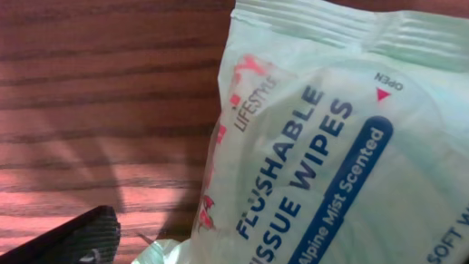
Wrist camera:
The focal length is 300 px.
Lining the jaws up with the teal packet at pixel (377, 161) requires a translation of 2.1 centimeters right and 4.4 centimeters up.
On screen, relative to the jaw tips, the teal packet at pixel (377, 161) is higher.
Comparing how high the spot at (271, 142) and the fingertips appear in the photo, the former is higher.
